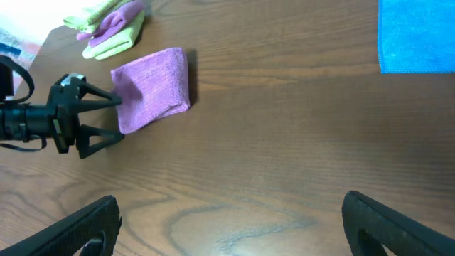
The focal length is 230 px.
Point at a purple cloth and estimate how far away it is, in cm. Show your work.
Location: (119, 18)
Endpoints: (107, 16), (117, 32)
Size in the image = sqrt((117 - 107)^2 + (32 - 16)^2) = 19 px
Physical size ≈ 4.1 cm
Depth = focal length * physical size / size in the image = 230 * 4.1 / 19 = 49.6 cm
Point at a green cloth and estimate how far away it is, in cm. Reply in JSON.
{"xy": [121, 42], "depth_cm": 54.3}
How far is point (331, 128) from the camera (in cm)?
27.5
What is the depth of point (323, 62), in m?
0.312
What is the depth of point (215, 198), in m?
0.309
